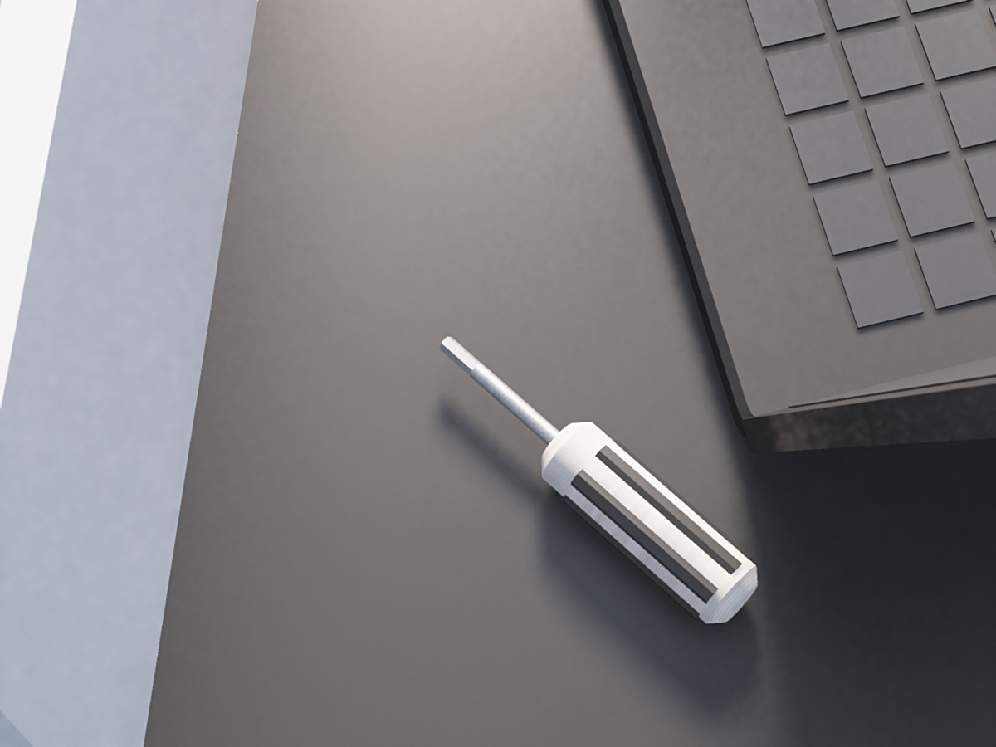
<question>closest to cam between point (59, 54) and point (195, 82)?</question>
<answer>Point (59, 54) sits closer.</answer>
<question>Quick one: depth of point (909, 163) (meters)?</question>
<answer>About 0.537 metres from the camera.</answer>
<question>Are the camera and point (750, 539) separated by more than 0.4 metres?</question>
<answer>yes</answer>
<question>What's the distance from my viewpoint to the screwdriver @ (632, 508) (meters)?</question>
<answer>Somewhere near 0.500 metres.</answer>
